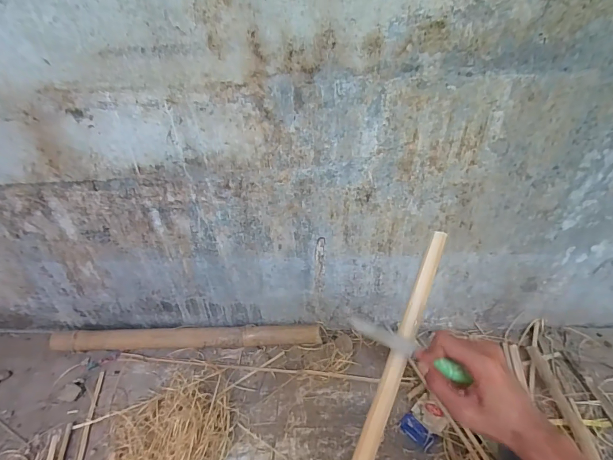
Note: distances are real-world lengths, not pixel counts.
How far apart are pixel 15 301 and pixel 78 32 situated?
3.212 ft

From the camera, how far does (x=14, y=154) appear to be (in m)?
0.818

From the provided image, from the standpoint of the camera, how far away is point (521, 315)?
3.745ft

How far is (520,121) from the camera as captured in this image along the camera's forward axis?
746 mm

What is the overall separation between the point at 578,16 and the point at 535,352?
86.3 cm

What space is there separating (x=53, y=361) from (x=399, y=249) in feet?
3.862

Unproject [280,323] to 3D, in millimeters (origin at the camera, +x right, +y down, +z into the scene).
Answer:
(-88, 313, 1180)

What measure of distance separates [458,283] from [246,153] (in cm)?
71.8

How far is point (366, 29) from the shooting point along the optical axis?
64.0cm

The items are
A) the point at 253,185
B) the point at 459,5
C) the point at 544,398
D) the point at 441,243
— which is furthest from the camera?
the point at 544,398

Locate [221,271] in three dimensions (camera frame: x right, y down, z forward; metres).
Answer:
(-0.248, 0.120, 1.029)

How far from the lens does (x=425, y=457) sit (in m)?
0.886

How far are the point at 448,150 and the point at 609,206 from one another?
1.523ft

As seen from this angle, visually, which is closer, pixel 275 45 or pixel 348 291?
pixel 275 45

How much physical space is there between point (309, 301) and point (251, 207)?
0.389 metres

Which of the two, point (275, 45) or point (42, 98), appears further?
point (42, 98)

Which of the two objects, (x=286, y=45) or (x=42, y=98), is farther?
(x=42, y=98)

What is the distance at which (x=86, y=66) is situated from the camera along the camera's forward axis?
68.8 centimetres

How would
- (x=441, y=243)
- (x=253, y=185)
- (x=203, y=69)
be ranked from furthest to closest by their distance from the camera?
1. (x=253, y=185)
2. (x=203, y=69)
3. (x=441, y=243)

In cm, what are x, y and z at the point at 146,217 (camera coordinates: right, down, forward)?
(-41.7, -3.4, 91.8)

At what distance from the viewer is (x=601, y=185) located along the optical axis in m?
0.840

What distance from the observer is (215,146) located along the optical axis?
2.597 ft

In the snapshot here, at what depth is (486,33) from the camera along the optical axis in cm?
64.1
